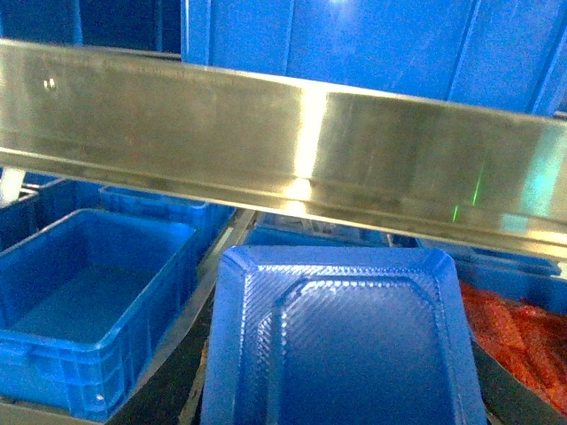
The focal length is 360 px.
> If you measured straight from the point at <430, 69> to the point at <163, 79> with a ruler, what would you get in inches? Round it. Don't use digits.
Eight inches.
> Which one's further back, the point at <390, 344> or the point at <189, 289>?
The point at <189, 289>.
> camera to the point at <430, 69> distance pls
Use inches. Round it. Don't use digits.
Eleven inches.
> depth of the point at <35, 242> relative to the point at <163, 79>, how much more
Use inches. Round it. Don't use digits.
Nineteen inches.
> How far away from the viewer does the point at <115, 96> sit in inches? Round it. Don't use digits.
Ten inches.
> Estimate how far from the lens the point at <502, 298> is. Use inches. Round it. Don't use digits.
Thirty-four inches.
> Find the real distance, not the image one, between the point at <35, 242> and the point at <189, 289>. Use inches. Round it. Don't use digits.
Thirteen inches.
> Please compute the straight-line distance between the point at <390, 344> and the point at <115, 96>. Use inches. Round it. Don't use digits.
Eleven inches.
